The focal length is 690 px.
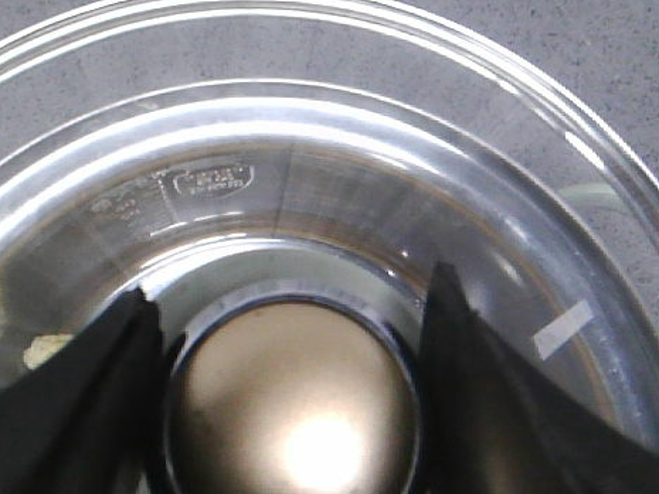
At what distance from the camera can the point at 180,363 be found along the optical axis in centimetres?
10.9

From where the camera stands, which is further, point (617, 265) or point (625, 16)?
point (625, 16)

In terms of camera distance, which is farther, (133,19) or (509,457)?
(133,19)

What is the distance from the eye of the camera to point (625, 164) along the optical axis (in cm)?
18.1

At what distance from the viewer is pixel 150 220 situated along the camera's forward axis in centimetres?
18.7

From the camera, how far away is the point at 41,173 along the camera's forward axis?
174mm

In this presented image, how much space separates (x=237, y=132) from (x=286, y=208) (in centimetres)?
2.7

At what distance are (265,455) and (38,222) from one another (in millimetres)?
101

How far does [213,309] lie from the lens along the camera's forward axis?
113mm

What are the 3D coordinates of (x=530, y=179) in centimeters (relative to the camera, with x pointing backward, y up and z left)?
(-19.0, 1.9, -5.4)

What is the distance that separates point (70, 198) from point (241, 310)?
3.37 inches

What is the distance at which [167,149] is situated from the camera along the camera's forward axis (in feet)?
0.595

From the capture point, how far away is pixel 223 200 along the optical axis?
19.2 cm

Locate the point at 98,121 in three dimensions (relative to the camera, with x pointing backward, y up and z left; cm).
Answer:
(-18.2, 3.4, 6.2)

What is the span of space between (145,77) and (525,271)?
259mm

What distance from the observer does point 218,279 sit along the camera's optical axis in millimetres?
127

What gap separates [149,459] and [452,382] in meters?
0.048

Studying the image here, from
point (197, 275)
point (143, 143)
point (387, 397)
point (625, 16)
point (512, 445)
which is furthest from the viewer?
point (625, 16)

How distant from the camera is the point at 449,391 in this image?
4.35 inches

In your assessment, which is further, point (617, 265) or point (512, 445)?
point (617, 265)

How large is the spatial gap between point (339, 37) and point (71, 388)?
0.342 metres

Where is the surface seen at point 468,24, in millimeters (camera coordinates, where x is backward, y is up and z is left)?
(-418, 135, -85)

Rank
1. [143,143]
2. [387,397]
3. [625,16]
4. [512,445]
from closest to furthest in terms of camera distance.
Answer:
[512,445] → [387,397] → [143,143] → [625,16]
